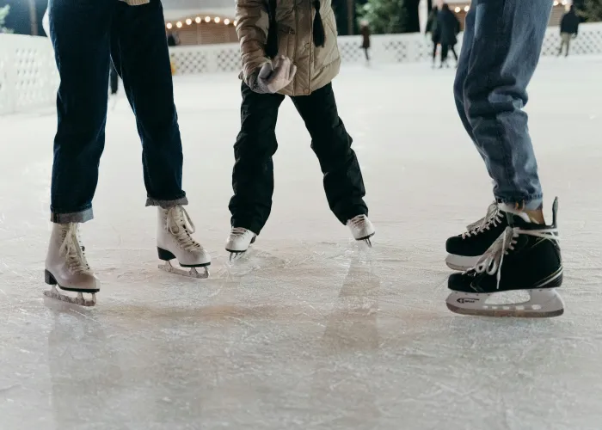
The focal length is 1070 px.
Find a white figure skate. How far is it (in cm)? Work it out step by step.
Location: (69, 267)
Opposite edges: (58, 224), (79, 304)
Span in pixels = √((79 − 58)² + (304 − 224)²) = 83 px
Actual span ≈ 22.8 cm
Depth = focal length × actual span ÷ span in pixels = 1070 × 22.8 ÷ 83 = 293.9 cm
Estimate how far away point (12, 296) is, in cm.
294.6
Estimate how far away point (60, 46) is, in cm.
279.5
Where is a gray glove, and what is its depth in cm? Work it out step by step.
Location: (273, 76)
Opposite edges: (251, 89), (294, 64)
Span in pixels = √((294 − 251)² + (89 − 64)²) = 50 px
Actual span ≈ 14.0 cm
Depth = focal length × actual span ÷ span in pixels = 1070 × 14.0 ÷ 50 = 299.6 cm
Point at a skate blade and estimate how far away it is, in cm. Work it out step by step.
Location: (519, 310)
Opposite edges: (446, 304), (563, 305)
Span in pixels = √((563 − 446)² + (305 − 304)²) = 117 px
Actual span ≈ 29.0 cm
Depth = focal length × actual span ÷ span in pixels = 1070 × 29.0 ÷ 117 = 265.2 cm
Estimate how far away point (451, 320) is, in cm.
267.1
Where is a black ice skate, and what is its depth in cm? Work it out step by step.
Location: (517, 273)
Opposite edges: (453, 311), (557, 244)
Span in pixels = √((557 − 453)² + (311 − 244)²) = 124 px
Actual span ≈ 30.6 cm
Depth = focal length × actual span ÷ span in pixels = 1070 × 30.6 ÷ 124 = 264.0 cm
